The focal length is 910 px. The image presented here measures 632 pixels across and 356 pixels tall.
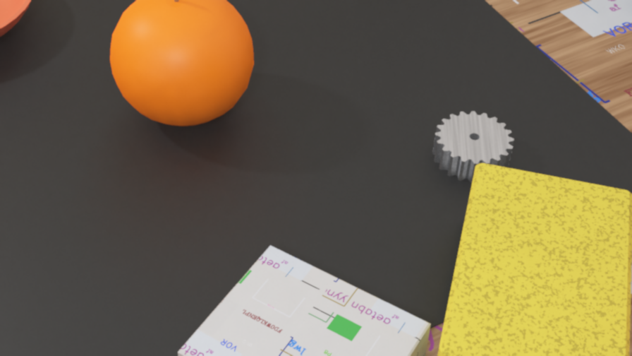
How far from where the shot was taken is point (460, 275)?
384mm

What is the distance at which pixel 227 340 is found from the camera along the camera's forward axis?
0.374m

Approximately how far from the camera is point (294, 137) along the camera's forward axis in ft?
1.648

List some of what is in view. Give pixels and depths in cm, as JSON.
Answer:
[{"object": "gear", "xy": [471, 144], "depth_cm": 47.9}]

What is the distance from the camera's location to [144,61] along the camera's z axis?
460mm

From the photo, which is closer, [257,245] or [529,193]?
[529,193]

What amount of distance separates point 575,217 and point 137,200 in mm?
217

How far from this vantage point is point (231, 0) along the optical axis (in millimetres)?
596

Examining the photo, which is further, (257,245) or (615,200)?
(257,245)

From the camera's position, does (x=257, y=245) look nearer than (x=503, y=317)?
No

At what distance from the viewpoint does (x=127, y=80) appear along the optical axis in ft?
1.542

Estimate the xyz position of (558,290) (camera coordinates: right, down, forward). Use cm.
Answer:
(10.2, 4.7, 37.9)

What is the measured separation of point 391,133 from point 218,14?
4.58 inches

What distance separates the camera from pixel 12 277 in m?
0.430

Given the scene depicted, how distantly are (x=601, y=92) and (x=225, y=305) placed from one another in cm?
27.5

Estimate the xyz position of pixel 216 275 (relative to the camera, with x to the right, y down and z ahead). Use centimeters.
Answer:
(-4.8, 4.7, 43.2)

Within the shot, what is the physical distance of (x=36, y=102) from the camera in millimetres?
520

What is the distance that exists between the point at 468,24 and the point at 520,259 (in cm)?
23.3
